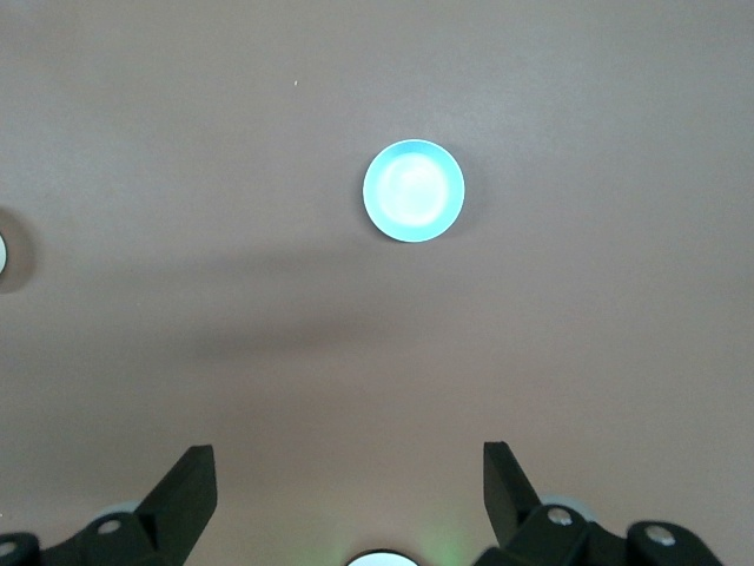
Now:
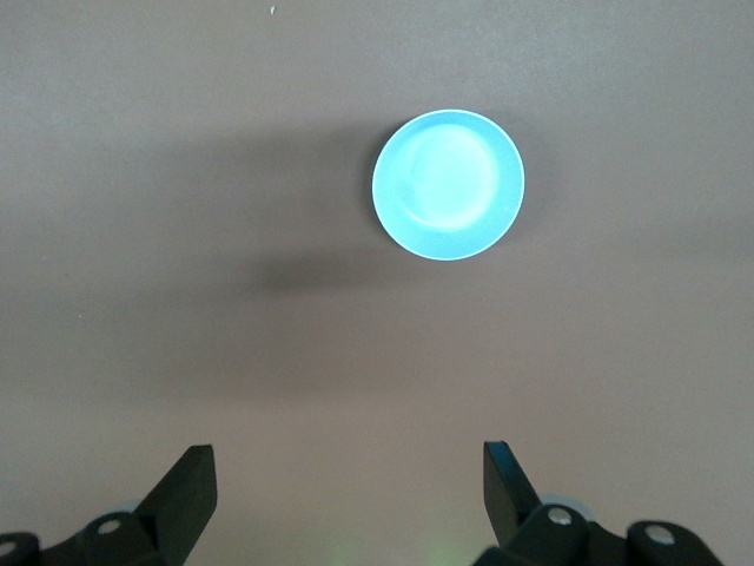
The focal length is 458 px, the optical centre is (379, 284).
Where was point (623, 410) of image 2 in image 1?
[557, 364]
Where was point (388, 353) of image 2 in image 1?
[376, 323]
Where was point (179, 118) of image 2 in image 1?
[229, 152]
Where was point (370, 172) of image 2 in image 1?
[361, 183]
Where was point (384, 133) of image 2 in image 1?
[370, 159]
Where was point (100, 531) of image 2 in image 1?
on the gripper
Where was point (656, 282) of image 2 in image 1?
[566, 260]
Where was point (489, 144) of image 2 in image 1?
[441, 164]
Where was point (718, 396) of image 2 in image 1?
[624, 348]
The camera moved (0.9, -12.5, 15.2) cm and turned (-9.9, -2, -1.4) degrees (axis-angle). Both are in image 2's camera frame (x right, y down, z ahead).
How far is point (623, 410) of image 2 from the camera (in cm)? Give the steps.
Same point in image 1: (557, 364)
Lens distortion: small
Corrected for the turn = (557, 364) rotated by (9.9, 2, 1.4) degrees = (572, 289)
Parallax in y = 289 − 410 = -121 px
Pixels from centre = 289 − 284 = 5 px
Depth = (focal length × move down − pixels from centre × move ahead) ÷ parallax = (458 × (-12.5) − 5 × 15.2) ÷ (-121) = (-5725 − 76) ÷ (-121) = -5801 ÷ (-121) = 47.9 cm
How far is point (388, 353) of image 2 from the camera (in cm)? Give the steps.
Same point in image 1: (376, 323)
Lens distortion: small
Corrected for the turn = (376, 323) rotated by (9.9, 2, 1.4) degrees = (392, 244)
Parallax in y = 244 − 353 = -109 px
Pixels from centre = 244 − 284 = -40 px
Depth = (focal length × move down − pixels from centre × move ahead) ÷ parallax = (458 × (-12.5) − (-40) × 15.2) ÷ (-109) = (-5725 − (-608)) ÷ (-109) = -5117 ÷ (-109) = 46.9 cm
